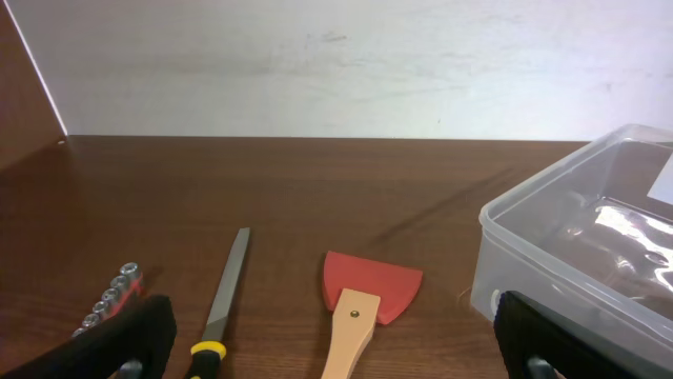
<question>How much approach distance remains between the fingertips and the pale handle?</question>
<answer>131 mm ahead.</answer>
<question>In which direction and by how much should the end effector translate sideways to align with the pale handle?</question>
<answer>Approximately 14 mm right.</answer>
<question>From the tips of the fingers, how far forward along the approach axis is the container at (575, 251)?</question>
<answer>228 mm more.</answer>
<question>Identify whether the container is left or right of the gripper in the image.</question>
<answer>Pretty sure it's right.</answer>
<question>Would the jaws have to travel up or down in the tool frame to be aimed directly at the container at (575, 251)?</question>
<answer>Go down.</answer>
